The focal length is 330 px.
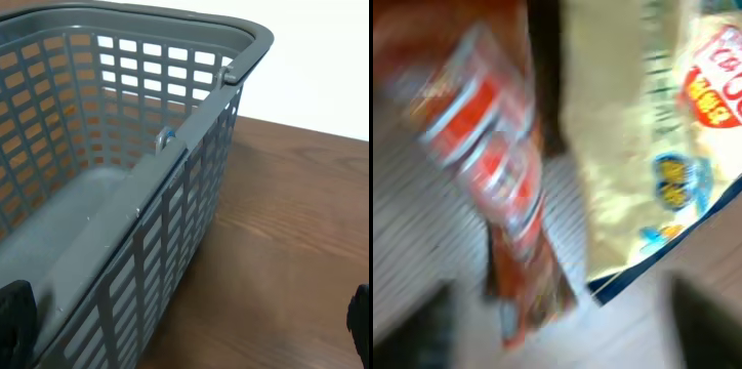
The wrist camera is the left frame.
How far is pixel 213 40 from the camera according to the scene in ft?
1.245

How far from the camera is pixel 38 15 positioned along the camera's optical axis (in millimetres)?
413

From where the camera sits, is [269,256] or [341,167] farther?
[341,167]

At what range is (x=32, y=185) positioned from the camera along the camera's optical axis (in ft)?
1.495

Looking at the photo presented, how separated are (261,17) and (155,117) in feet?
1.090

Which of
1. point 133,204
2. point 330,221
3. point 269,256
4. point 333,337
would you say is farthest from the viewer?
point 330,221

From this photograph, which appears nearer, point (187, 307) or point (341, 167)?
point (187, 307)

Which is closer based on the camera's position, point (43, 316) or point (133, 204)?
point (43, 316)

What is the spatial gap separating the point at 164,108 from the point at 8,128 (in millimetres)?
193

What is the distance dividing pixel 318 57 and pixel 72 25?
0.449m

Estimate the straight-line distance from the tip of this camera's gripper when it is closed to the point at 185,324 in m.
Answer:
0.314

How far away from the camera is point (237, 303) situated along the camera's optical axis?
1.319 ft

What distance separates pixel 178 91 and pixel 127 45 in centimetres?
9.3

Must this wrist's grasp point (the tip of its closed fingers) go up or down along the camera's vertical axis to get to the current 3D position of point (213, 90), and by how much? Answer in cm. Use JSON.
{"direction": "up", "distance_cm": 9.6}

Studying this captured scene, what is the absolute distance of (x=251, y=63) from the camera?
253 mm

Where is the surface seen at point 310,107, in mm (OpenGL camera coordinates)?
(265, 160, -692)

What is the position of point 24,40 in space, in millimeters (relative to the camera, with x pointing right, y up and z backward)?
(-191, 173, -399)

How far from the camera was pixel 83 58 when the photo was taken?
0.463 m

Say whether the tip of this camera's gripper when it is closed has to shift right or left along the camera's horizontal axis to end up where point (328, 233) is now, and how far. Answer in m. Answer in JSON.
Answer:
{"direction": "right", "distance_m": 0.214}

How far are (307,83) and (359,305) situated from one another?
0.655 metres

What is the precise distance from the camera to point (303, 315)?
0.393 m

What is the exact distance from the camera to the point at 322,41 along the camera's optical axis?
61.3cm

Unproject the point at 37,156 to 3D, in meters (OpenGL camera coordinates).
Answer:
(-0.198, 0.038, -0.449)

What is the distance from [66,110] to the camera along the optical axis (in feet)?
1.585

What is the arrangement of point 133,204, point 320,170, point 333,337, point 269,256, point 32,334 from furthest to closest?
point 320,170 > point 269,256 > point 333,337 > point 133,204 > point 32,334

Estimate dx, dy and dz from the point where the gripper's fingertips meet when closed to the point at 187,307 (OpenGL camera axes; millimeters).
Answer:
(3, -113, -304)

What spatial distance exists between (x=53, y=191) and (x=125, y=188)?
39.9cm
